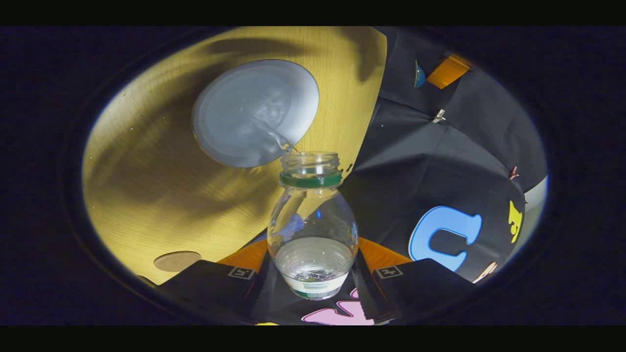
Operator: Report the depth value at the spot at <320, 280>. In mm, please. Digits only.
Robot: 92
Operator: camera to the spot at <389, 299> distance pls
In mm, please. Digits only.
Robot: 51
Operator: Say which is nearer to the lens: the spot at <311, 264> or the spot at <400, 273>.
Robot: spot at <400, 273>
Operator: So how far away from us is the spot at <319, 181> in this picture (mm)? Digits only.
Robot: 85
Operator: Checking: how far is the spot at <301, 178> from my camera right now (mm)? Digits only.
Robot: 85
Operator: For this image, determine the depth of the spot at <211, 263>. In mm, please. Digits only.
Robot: 75
